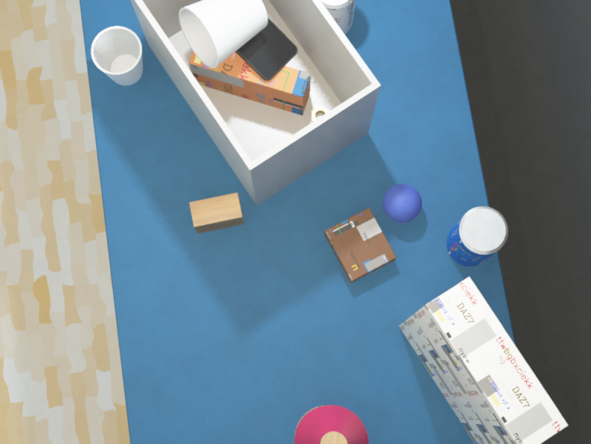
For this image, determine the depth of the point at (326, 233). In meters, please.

1.40 m

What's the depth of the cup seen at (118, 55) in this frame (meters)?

1.47 m

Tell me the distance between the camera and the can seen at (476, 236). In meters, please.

1.30 m

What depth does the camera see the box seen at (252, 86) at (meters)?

1.40 m

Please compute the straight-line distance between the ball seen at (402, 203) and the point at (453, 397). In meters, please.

0.28 m

